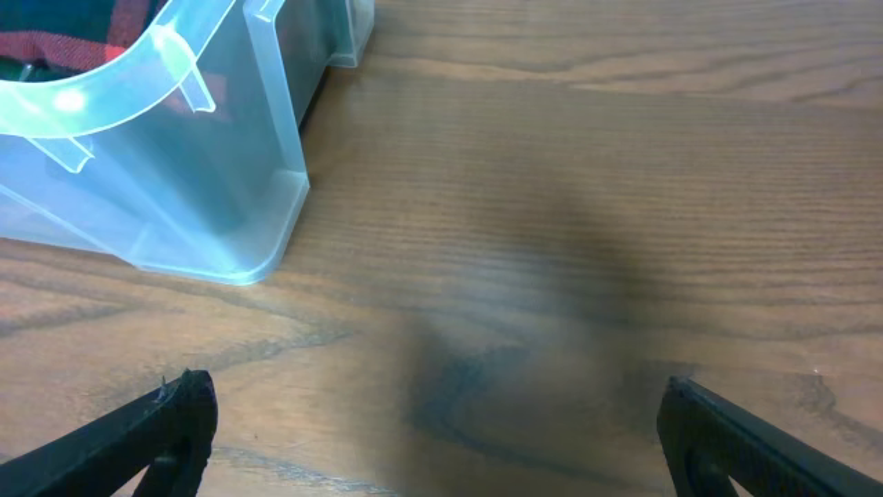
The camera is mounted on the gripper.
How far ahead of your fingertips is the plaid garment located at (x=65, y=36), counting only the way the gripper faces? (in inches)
5.6 in.
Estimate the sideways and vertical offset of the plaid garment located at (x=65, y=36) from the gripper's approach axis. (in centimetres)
16.4 cm to the left, 7.4 cm up.
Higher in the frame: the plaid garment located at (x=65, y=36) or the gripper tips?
The plaid garment located at (x=65, y=36).
